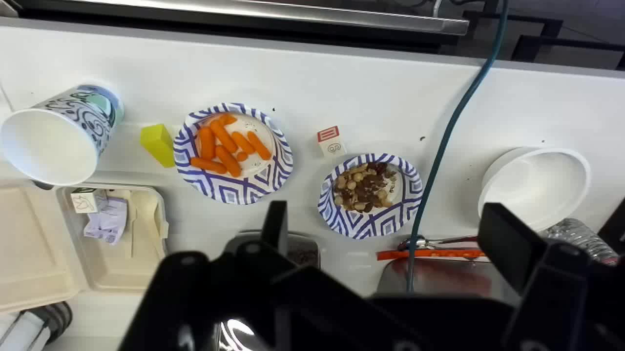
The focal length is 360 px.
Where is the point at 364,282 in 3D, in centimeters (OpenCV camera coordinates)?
(9.3, 20.0, 67.4)

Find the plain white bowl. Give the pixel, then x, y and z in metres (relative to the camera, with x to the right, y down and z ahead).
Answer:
(539, 188), at (0.345, 0.018, 0.550)

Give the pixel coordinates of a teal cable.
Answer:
(452, 122)

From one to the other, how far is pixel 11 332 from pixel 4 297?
0.210 ft

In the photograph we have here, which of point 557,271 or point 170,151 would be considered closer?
point 557,271

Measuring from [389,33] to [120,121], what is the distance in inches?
13.93

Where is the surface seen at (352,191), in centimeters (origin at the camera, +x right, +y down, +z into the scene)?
(5.6, 2.2, 53.6)

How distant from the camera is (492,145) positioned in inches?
20.14

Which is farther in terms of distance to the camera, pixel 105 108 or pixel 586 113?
pixel 586 113

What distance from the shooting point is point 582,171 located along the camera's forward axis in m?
0.486

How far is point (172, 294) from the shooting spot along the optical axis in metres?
0.092

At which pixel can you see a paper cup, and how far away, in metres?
(63,132), 0.361 metres

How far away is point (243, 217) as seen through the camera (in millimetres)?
568

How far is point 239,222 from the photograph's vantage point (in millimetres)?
574

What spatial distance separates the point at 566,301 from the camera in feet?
0.280

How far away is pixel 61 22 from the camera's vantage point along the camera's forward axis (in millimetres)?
408

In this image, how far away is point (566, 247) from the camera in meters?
0.116

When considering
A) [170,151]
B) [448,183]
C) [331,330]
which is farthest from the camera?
[448,183]

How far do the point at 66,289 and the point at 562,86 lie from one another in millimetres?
813

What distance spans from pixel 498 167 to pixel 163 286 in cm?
50.1
